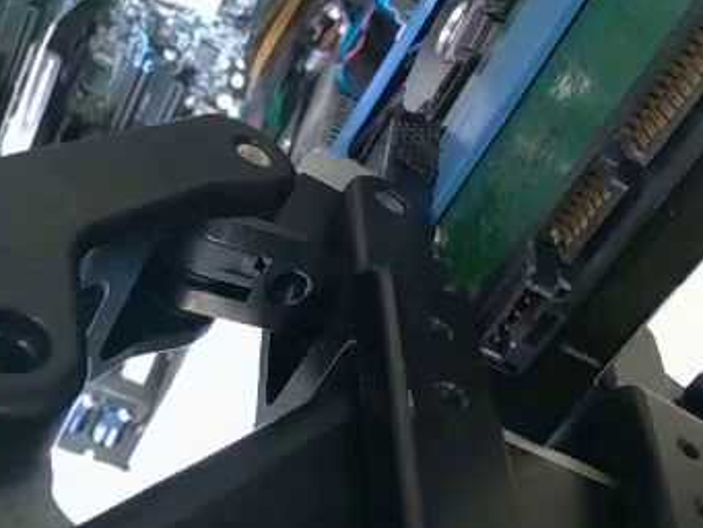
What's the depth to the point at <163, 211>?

Roughly 0.094 metres

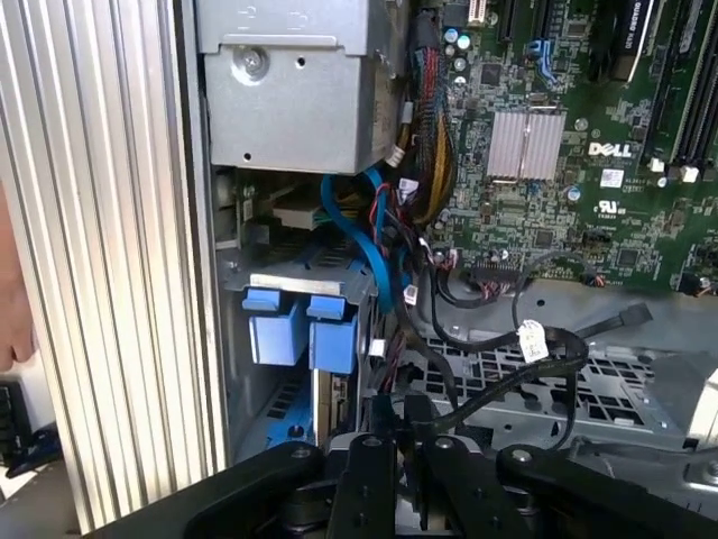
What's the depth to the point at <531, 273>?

Roughly 0.321 metres

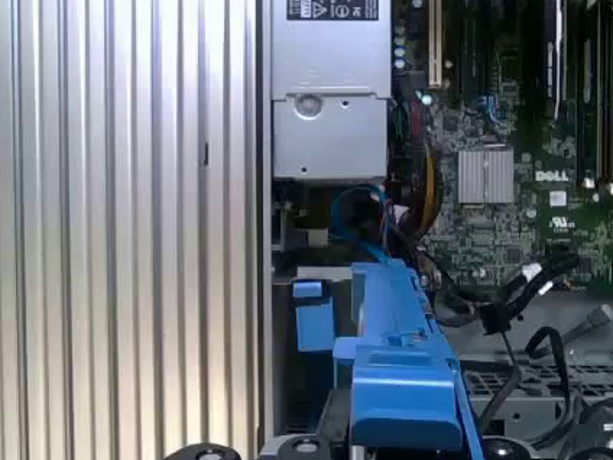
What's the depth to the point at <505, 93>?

Roughly 0.444 metres

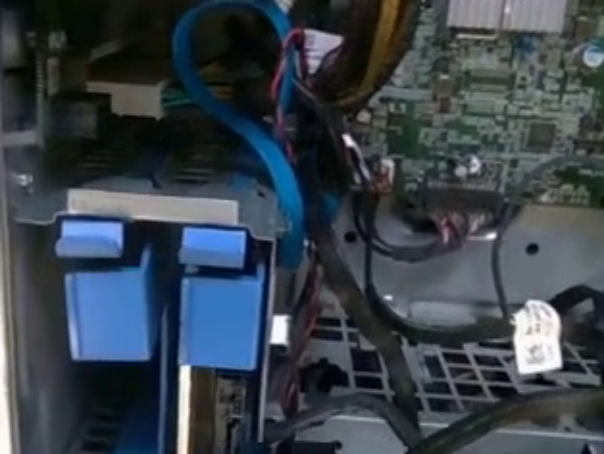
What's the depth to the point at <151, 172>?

Roughly 0.216 metres

